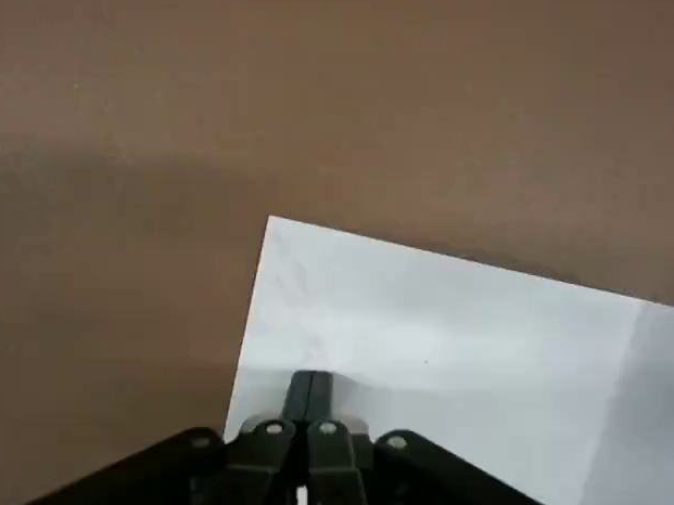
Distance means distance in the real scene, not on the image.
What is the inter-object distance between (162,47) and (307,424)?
0.422ft

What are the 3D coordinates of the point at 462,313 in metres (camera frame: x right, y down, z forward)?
(0.047, 0.023, 0.157)

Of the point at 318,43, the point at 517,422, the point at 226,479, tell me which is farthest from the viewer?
the point at 517,422

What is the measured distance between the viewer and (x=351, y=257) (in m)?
0.152

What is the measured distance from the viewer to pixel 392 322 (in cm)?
15.5

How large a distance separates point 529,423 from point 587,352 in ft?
0.117

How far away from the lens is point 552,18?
14.7 centimetres

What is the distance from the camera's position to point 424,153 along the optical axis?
0.149 m

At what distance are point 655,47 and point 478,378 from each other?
135mm

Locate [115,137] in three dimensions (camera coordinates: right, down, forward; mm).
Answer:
(-75, -39, 142)

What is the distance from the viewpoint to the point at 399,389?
0.159 metres

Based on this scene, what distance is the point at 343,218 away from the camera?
150 mm

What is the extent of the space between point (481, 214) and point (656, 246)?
2.76 inches

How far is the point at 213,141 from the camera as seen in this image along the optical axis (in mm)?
144

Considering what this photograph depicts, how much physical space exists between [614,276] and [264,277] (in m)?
0.132

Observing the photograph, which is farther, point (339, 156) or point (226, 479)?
point (339, 156)

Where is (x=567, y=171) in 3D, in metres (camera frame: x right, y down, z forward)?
(0.084, -0.030, 0.153)

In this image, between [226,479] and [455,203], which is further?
[455,203]

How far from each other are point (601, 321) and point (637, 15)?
11.0cm

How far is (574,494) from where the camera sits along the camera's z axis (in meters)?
0.169

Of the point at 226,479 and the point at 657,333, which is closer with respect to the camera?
the point at 226,479

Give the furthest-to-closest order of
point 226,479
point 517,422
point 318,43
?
1. point 517,422
2. point 318,43
3. point 226,479

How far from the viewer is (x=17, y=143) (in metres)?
0.140
